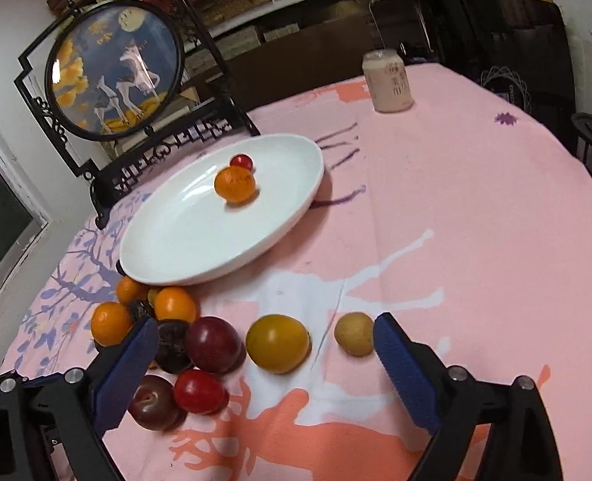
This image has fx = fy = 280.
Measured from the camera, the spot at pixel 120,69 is 38 centimeters away.
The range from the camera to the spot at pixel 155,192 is 36 centimeters.
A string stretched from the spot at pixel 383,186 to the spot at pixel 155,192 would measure 31 centimeters.
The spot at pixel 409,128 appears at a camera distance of 31 centimeters.
